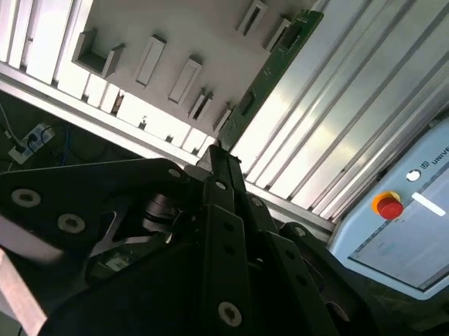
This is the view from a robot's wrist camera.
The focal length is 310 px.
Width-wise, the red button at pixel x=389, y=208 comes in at 1.2 in.
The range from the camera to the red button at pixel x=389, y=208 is 15.7 in.
